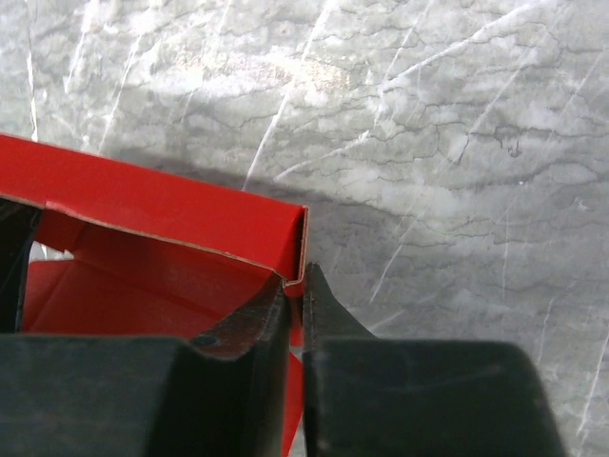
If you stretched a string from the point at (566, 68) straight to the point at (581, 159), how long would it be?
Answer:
34 millimetres
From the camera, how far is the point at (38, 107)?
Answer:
194 millimetres
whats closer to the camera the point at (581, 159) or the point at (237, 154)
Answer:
The point at (581, 159)
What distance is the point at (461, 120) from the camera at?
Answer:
146 millimetres
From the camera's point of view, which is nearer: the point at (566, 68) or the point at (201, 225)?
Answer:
The point at (201, 225)
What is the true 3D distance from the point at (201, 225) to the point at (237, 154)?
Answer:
71 millimetres
